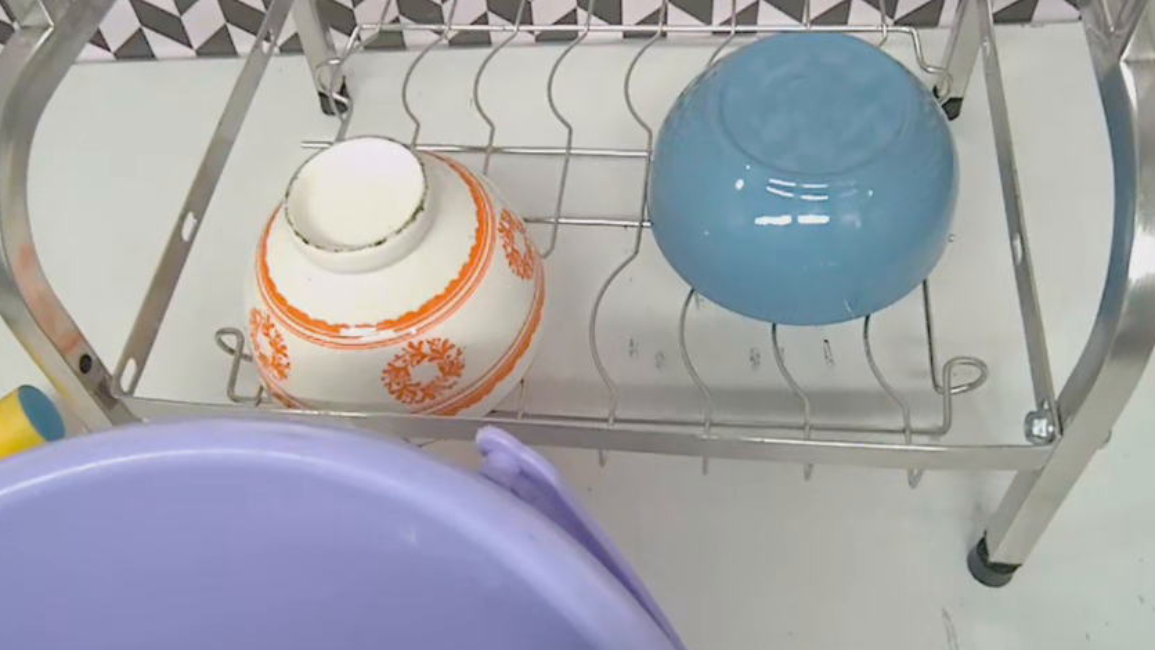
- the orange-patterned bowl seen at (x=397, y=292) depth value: 0.295 m.
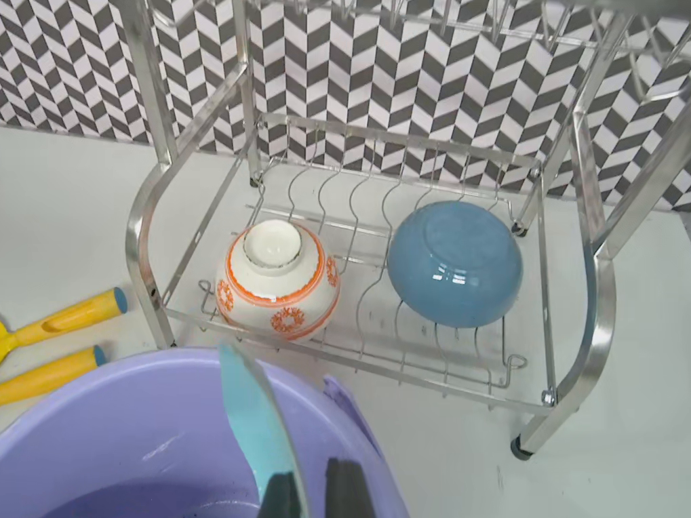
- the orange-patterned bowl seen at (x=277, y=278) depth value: 0.352 m.
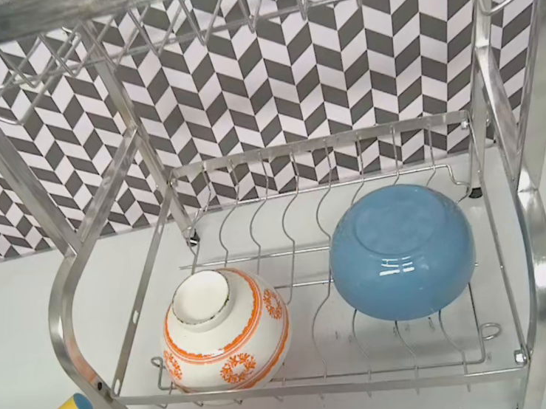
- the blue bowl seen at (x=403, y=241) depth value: 0.362 m.
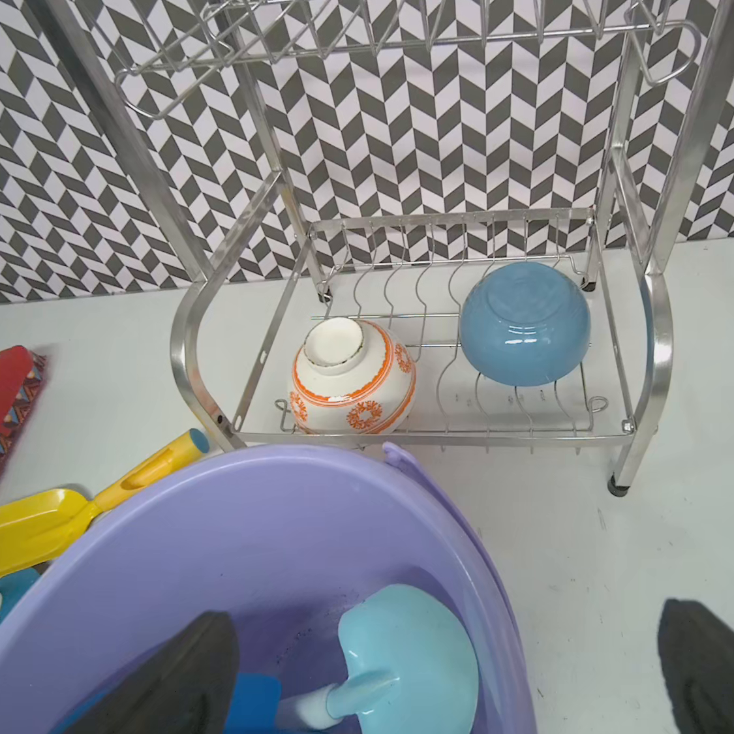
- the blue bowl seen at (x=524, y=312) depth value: 0.346 m.
